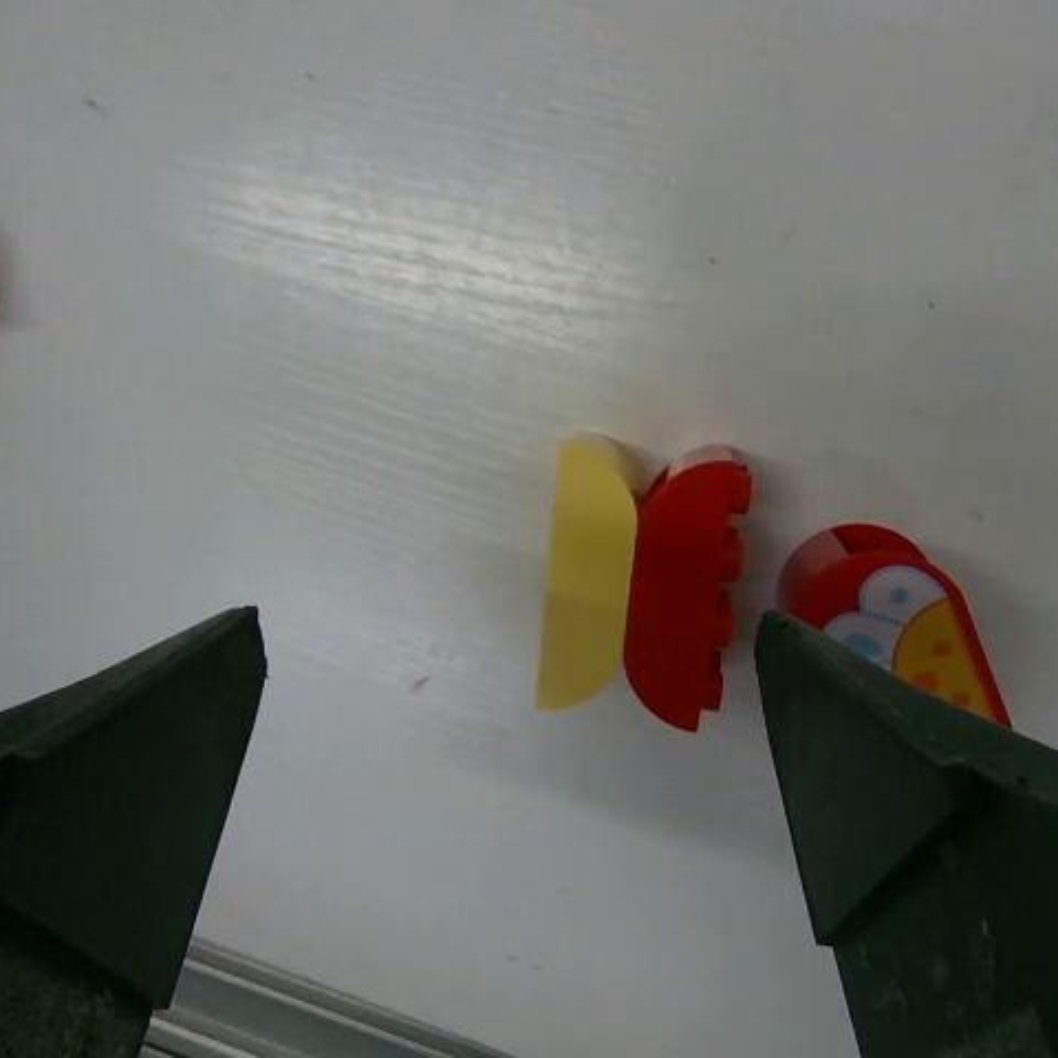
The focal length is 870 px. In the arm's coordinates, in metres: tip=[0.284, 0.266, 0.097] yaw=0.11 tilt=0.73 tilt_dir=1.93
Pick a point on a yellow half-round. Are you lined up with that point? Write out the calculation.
Yellow half-round: at (585, 574)
Spot straight below the gripper: (560, 573)
Error right in the picture ≈ 0.006 m
Error up in the picture ≈ 0.000 m
Picture right, in the arm's axes = (cos(yaw), sin(yaw)) = (cos(0.11), sin(0.11)) = (0.994, 0.110)
Picture up, in the arm's axes = (-sin(yaw), cos(yaw)) = (-0.110, 0.994)
Move = error right × picture right + error up × picture up = 0.006 × (0.994, 0.110) + 0.000 × (-0.110, 0.994) = (0.006, 0.001) m
Goal = tip + move = (0.284, 0.266) + (0.006, 0.001) = (0.290, 0.267) m
Length of the move = √(0.006² + 0.001²) = 0.006 m
Lined up (within 0.02 m)? 0.006 < 0.02, so yes
